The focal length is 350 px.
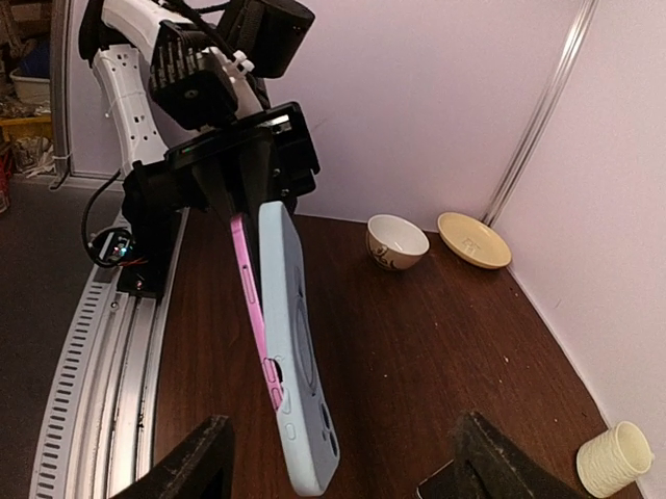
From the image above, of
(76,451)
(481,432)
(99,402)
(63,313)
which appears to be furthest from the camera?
(63,313)

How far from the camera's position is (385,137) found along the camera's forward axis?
0.70 m

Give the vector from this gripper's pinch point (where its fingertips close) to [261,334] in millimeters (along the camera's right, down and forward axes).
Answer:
(-35, -16, 59)

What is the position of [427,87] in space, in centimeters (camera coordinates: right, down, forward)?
(18.0, -32.0, 64.9)

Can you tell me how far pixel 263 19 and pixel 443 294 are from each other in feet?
1.78

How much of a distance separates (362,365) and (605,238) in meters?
0.53

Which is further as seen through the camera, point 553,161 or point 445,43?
point 553,161

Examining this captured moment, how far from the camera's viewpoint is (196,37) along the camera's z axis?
0.15 meters

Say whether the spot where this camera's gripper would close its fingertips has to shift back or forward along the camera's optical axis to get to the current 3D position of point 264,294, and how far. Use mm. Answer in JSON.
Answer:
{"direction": "forward", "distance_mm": 64}

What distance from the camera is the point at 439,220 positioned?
0.80 meters

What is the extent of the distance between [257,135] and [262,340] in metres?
0.12

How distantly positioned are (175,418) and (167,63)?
33.9 cm

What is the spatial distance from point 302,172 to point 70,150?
1.985 feet

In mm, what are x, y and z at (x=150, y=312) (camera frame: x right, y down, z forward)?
(-245, 86, 413)

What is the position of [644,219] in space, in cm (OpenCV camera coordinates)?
(56.1, -4.9, 47.6)

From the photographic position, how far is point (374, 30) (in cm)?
55.6

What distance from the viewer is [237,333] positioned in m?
0.44

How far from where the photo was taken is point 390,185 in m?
0.78

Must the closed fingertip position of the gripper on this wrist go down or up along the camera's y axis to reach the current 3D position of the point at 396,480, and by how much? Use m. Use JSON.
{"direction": "down", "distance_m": 0.207}

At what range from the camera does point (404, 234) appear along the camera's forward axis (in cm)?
66.0

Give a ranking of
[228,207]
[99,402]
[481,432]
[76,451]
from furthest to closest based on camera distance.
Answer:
[99,402]
[76,451]
[228,207]
[481,432]

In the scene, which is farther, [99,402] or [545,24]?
[545,24]

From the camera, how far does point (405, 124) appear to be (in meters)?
0.69

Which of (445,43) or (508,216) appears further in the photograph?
(508,216)

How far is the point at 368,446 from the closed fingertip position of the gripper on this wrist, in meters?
0.32

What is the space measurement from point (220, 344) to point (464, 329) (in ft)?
1.29

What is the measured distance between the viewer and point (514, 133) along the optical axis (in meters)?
0.76
